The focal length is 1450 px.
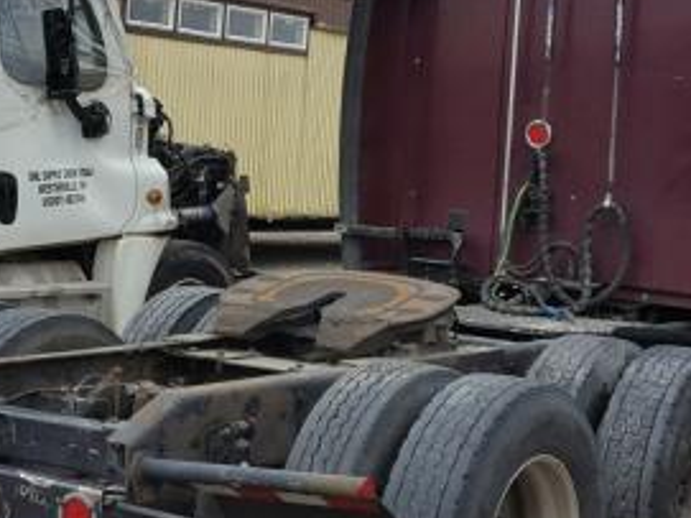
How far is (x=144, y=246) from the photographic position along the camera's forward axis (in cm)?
817

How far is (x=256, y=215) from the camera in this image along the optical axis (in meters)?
18.0

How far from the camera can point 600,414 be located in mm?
4880

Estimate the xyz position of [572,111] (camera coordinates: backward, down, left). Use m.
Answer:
(-6.38, -0.66, -1.01)

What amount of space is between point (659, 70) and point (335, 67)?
1347cm

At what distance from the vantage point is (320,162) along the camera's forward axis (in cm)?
1915

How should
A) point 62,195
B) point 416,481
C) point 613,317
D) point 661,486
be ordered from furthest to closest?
point 62,195 → point 613,317 → point 661,486 → point 416,481

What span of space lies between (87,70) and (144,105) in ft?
2.36

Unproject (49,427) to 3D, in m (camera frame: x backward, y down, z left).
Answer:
(-4.03, 0.46, 0.81)

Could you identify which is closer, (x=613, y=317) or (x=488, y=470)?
(x=488, y=470)

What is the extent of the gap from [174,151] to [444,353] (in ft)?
16.8

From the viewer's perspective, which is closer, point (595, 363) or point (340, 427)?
point (340, 427)

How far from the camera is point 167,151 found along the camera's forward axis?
9.50m

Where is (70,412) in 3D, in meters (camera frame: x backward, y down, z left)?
(-4.43, 0.46, 0.83)

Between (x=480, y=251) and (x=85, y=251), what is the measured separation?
2.51 m

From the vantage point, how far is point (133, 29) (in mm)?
15773

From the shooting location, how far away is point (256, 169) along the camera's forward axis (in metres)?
18.1

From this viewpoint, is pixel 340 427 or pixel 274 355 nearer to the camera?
pixel 340 427

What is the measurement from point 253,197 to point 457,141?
1139 centimetres

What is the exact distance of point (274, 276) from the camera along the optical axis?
5415mm

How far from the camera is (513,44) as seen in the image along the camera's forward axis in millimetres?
6492

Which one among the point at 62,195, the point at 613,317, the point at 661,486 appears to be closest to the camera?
the point at 661,486

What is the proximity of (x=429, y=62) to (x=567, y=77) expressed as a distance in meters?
0.68
